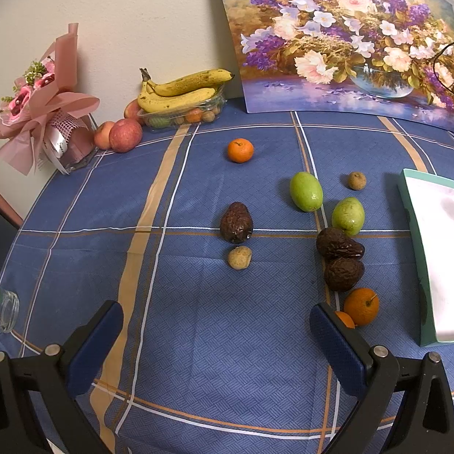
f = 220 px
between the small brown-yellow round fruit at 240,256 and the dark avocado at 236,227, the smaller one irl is the small brown-yellow round fruit.
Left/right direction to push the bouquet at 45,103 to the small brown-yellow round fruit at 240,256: right.
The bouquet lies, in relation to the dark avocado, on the left side of it in the image.
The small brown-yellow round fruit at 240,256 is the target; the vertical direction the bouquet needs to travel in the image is down.
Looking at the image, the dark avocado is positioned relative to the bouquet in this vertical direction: down.
